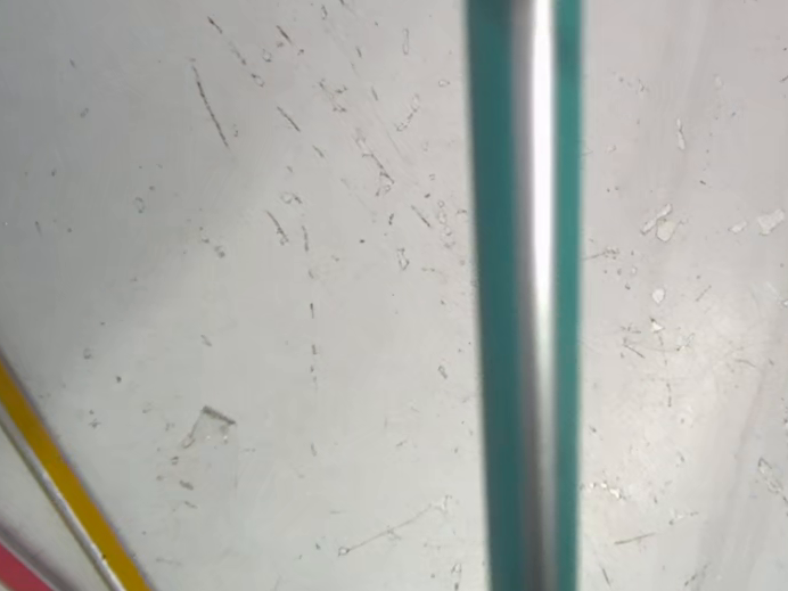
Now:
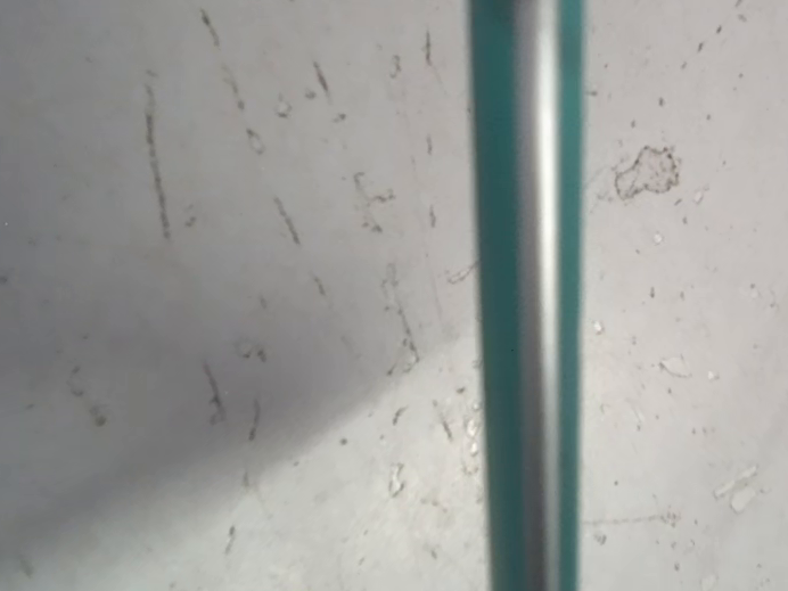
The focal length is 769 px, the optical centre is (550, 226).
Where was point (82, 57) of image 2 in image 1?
[156, 61]
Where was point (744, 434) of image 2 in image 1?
[651, 185]
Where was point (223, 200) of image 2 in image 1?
[250, 117]
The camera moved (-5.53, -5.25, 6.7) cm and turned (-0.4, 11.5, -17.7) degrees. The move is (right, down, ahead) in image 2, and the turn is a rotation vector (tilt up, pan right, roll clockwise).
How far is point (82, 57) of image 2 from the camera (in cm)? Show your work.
Same point in image 1: (156, 61)
Lens distortion: small, but non-square pixels can throw off triangulation
Depth by eye ≈ 10.3 cm
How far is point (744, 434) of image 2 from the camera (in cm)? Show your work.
Same point in image 1: (651, 185)
Lens distortion: small, but non-square pixels can throw off triangulation
Depth by eye ≈ 16.6 cm
